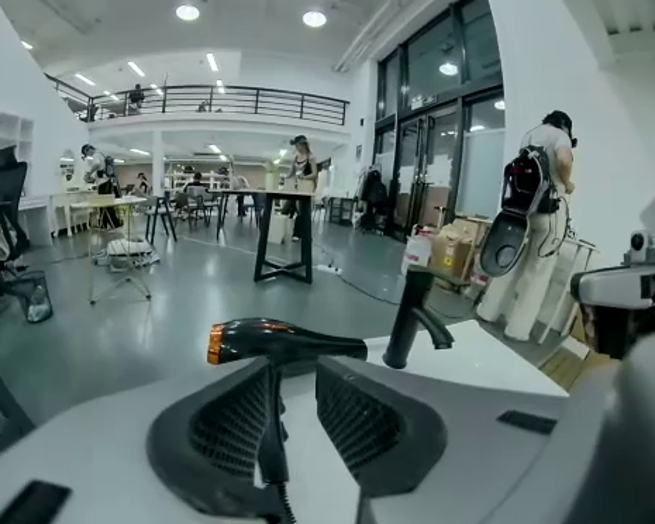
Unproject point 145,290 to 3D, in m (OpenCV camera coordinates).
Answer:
(-1.320, 0.229, 1.209)

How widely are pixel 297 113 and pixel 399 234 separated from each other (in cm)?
452.9

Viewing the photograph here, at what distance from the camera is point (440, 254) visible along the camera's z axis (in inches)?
84.38

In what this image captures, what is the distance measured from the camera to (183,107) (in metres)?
4.392

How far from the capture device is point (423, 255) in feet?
7.324

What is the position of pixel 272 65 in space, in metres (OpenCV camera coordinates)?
(-1.410, -5.844, 4.699)

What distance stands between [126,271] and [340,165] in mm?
6209

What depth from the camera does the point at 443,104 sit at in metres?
2.934

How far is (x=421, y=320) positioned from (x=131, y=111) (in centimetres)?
806.2

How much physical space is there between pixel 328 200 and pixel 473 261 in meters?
4.709

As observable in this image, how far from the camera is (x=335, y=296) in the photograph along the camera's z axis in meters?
1.670

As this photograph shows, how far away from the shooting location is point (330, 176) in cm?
643.6

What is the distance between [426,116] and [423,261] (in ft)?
9.689

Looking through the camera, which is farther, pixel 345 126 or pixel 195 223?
pixel 345 126

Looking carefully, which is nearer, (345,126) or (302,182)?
(302,182)

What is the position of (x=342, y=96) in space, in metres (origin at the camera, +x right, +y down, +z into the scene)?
(0.630, -5.037, 5.497)

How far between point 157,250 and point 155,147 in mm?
4480

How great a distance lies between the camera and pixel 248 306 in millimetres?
1333

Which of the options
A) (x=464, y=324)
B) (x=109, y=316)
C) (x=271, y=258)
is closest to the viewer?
(x=464, y=324)

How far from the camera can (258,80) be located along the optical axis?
478.8 cm

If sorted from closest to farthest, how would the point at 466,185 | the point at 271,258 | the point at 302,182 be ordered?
1. the point at 302,182
2. the point at 271,258
3. the point at 466,185

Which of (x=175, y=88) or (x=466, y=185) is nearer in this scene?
(x=466, y=185)

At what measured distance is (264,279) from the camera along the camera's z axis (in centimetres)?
173.9
